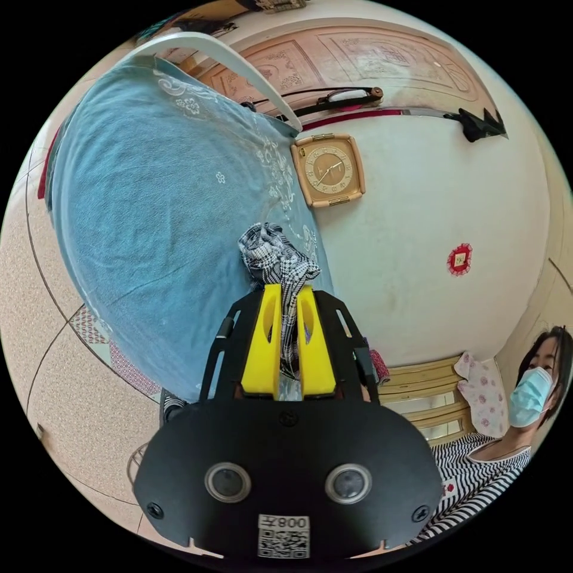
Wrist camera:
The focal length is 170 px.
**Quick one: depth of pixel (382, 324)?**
174.7 cm

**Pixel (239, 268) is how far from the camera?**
33.2 cm

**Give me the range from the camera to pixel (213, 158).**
26.2 cm

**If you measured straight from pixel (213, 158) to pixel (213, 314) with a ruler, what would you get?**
31.8 cm

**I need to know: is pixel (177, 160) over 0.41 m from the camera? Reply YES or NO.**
NO

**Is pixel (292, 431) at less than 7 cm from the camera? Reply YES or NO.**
YES

